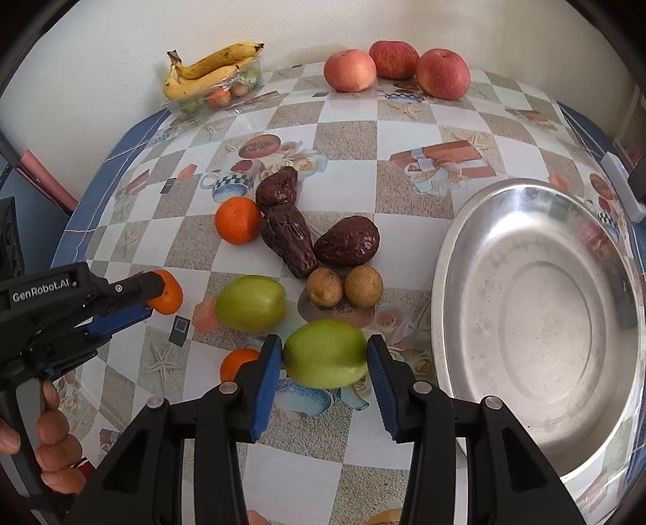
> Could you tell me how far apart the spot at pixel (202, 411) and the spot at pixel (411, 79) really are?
That's roughly 43.8 cm.
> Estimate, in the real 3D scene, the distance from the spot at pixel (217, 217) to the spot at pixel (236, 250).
Roughly 3.4 cm in a straight line.
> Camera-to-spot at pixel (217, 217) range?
I'd say 18.3 cm.
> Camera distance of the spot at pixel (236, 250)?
Depth: 20.1 cm.
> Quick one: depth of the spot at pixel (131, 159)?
About 35.5 cm.
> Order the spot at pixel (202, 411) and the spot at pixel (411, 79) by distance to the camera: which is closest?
The spot at pixel (202, 411).
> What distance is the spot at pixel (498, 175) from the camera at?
Approximately 17.6 cm.
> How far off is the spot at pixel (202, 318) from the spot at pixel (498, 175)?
Approximately 29.5 cm.
